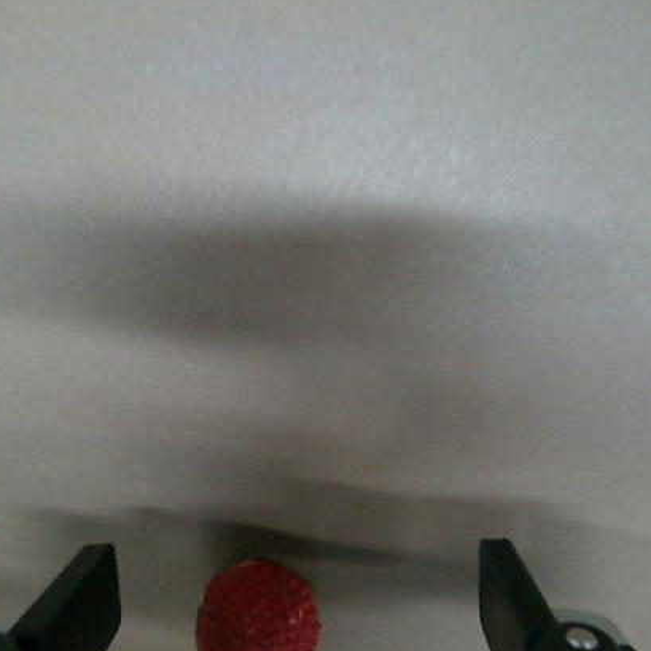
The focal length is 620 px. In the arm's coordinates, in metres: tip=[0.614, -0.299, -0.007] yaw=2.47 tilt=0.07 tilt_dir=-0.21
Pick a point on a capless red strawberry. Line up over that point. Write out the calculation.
Capless red strawberry: pixel (257, 627)
Spot straight below the gripper: (300, 564)
Gap right in the image ≈ -0.010 m
Gap up in the image ≈ -0.009 m
Image right, in the arm's axes = (cos(yaw), sin(yaw)) = (cos(2.47), sin(2.47)) = (-0.783, 0.622)
Image up, in the arm's axes = (-sin(yaw), cos(yaw)) = (-0.622, -0.783)
Move = gap right × image right + gap up × image up = -0.010 × (-0.783, 0.622) + (-0.009) × (-0.622, -0.783) = (0.013, 0.001) m
Goal = tip + move = (0.614, -0.299) + (0.013, 0.001) = (0.627, -0.298) m
Length of the move = √(0.013² + 0.001²) = 0.013 m
Lined up before moving (within 0.02 m)? 0.013 < 0.02, so yes
